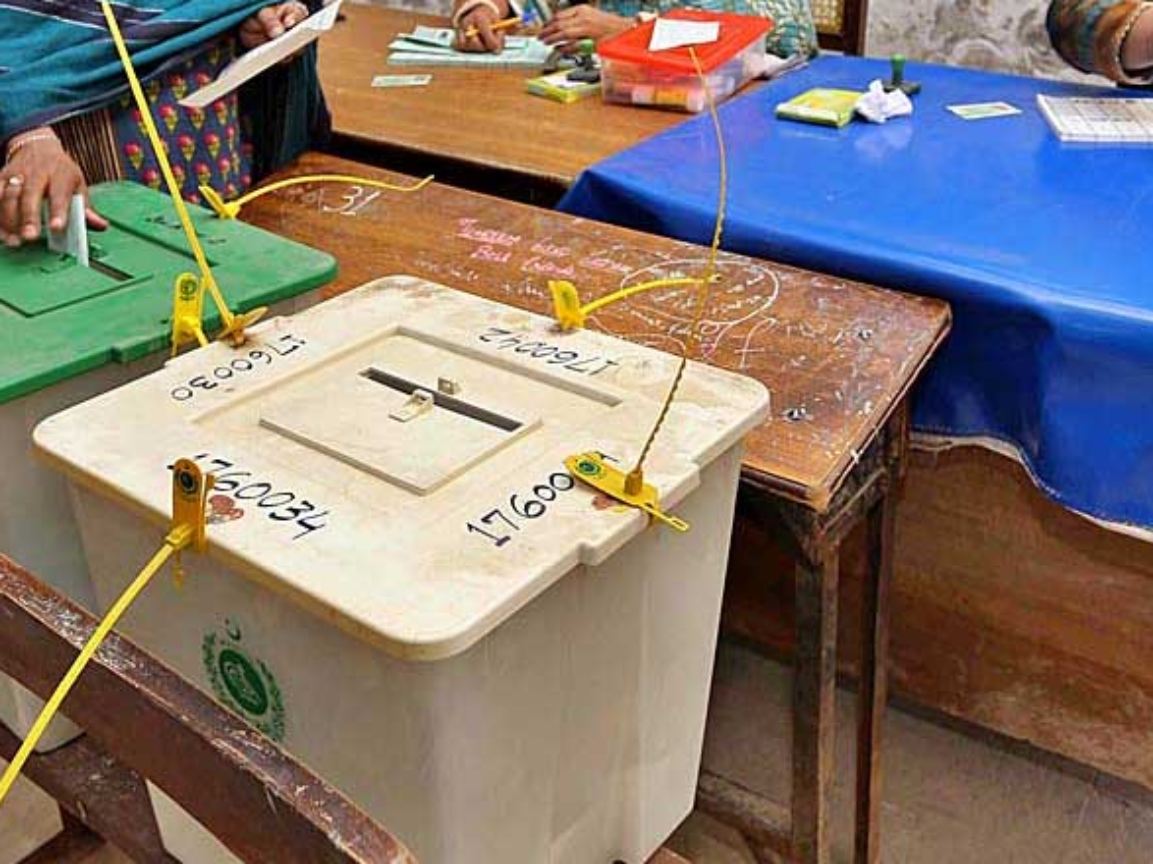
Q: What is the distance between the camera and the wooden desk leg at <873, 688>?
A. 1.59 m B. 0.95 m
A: A. 1.59 m
